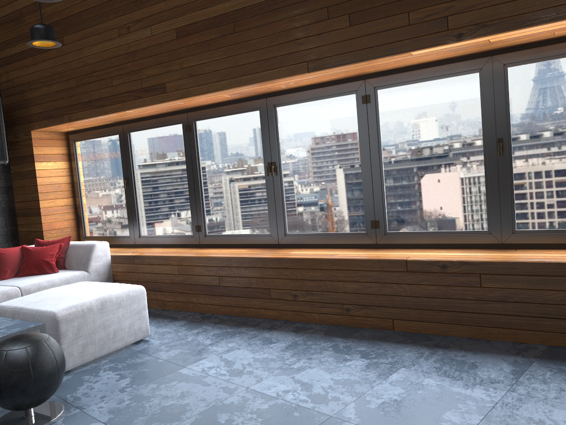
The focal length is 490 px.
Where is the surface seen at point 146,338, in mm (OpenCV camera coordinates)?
(-1089, 1014, 3902)

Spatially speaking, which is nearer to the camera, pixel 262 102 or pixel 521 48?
pixel 521 48

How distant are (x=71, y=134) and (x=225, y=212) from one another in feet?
8.04

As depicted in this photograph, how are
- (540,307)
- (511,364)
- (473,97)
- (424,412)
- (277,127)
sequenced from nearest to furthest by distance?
(424,412) → (511,364) → (540,307) → (473,97) → (277,127)

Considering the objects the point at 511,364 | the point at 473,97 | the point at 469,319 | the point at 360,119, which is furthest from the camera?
the point at 360,119

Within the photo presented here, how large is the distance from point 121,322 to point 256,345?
1022mm

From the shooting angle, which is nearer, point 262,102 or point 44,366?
point 44,366

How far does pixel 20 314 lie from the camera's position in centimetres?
339

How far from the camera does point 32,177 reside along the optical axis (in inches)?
224

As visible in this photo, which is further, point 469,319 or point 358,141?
point 358,141

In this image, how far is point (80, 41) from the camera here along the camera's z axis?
5015 mm

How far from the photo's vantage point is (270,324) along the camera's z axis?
400 centimetres

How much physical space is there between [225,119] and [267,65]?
39.0 inches

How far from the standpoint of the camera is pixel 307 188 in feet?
14.3

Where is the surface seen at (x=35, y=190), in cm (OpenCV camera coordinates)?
(-287, -25, 568)

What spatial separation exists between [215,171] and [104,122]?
5.05ft

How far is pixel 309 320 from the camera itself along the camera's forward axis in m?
3.95

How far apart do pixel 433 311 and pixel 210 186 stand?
2.52m

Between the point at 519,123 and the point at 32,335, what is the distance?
337cm

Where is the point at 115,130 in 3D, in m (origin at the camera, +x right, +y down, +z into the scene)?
(-1.90, -0.92, 5.54)

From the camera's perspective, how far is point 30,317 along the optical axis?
3328 mm

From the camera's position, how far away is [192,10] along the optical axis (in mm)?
4238

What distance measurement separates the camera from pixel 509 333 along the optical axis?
3.18 m
